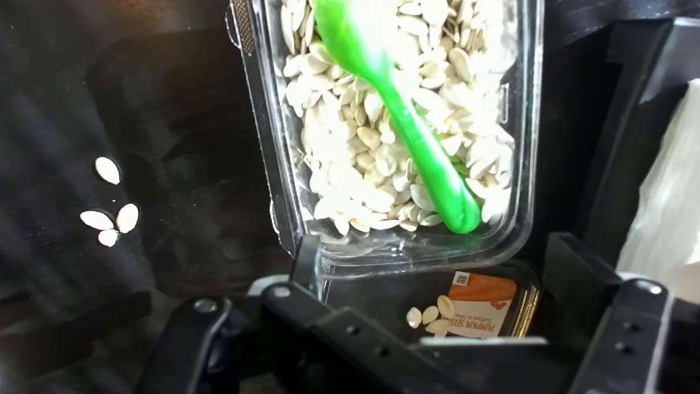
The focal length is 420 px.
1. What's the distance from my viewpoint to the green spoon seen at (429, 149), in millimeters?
Roughly 233 millimeters.
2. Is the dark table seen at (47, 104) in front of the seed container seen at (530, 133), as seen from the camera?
no
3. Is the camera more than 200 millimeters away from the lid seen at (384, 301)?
yes
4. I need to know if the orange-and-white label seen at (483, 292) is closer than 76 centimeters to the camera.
yes
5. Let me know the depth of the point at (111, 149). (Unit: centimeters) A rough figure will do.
Estimated at 28 centimeters.
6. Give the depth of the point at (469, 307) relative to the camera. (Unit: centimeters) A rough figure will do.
That's 33 centimeters.
